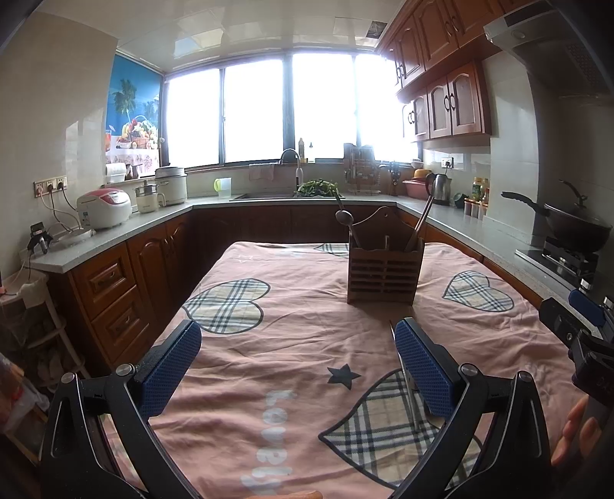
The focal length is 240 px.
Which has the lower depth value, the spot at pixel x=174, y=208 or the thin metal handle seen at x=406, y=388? The thin metal handle seen at x=406, y=388
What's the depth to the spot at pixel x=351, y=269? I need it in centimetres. 43.7 centimetres
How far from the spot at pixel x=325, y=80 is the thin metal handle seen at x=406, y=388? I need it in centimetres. 244.4 centimetres
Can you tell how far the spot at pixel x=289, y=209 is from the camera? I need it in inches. 59.9 inches
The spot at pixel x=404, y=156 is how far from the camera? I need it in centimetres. 199.2 centimetres
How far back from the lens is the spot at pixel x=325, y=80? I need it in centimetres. 184.8 centimetres
